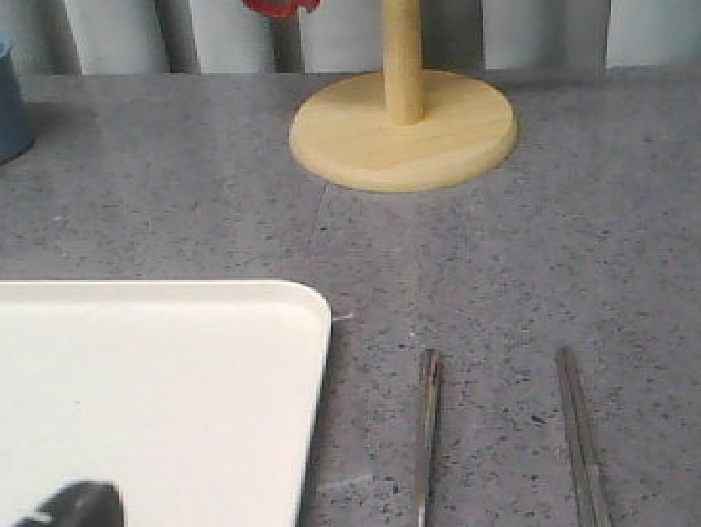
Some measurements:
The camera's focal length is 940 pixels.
The estimated depth of pixel <684, 142> from the camera is 0.59 m.
The estimated depth of pixel <680, 267> from the camera is 0.48 m.
The estimated depth of pixel <125, 252> from the camera is 0.53 m.
